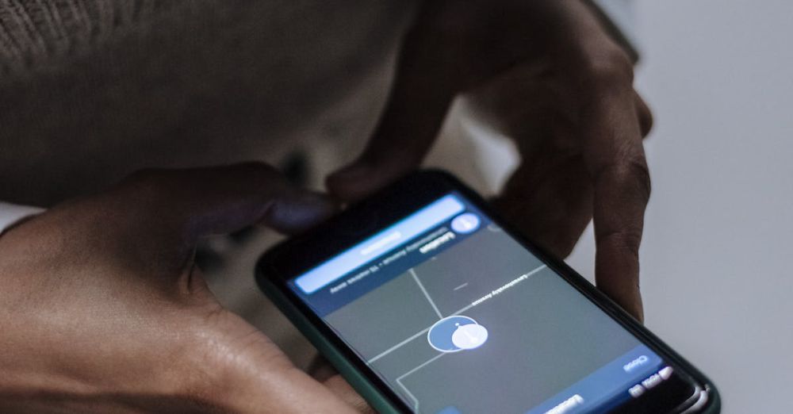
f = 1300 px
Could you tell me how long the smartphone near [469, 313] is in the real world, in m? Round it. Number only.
0.13
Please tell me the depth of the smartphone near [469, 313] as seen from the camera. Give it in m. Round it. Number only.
0.36
